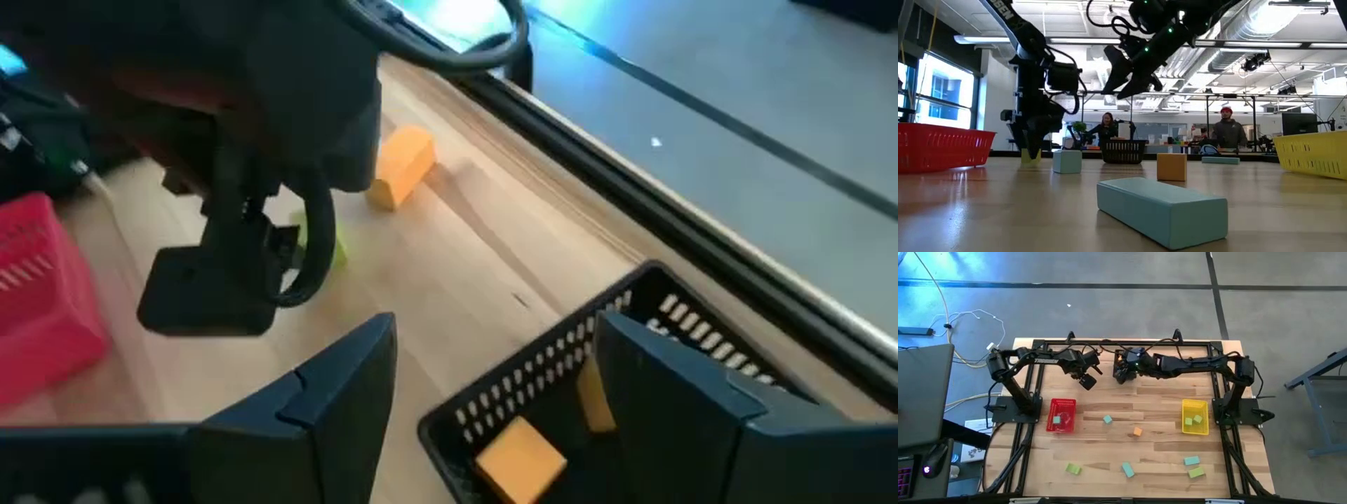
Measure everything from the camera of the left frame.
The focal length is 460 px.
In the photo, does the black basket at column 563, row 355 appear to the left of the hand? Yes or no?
no
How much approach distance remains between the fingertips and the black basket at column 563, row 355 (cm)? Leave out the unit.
11.3
